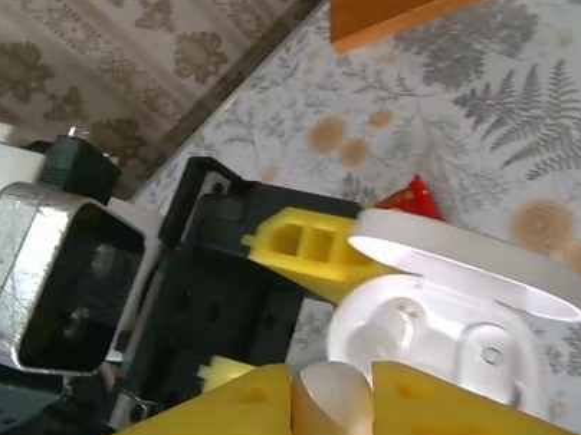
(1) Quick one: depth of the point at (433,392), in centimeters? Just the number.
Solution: 8.0
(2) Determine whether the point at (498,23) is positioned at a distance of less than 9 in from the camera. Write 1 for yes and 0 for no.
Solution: 0
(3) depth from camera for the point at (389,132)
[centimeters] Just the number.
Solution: 47.8
